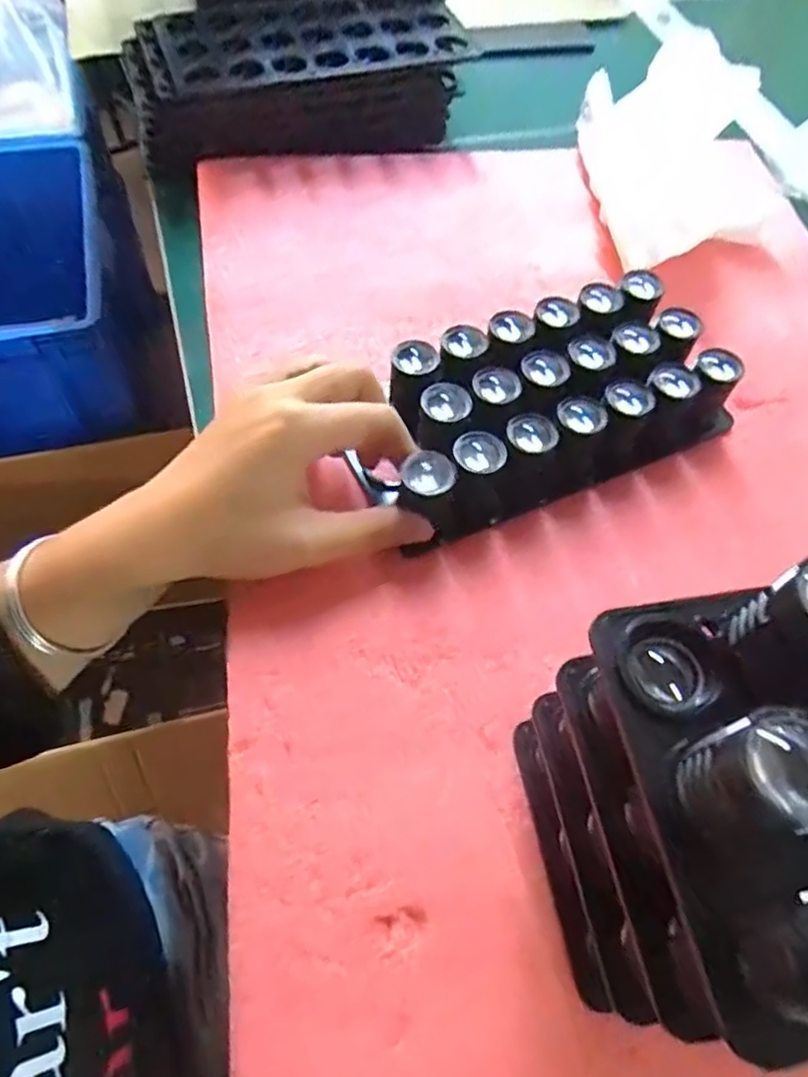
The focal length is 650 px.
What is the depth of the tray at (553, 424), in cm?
32.0
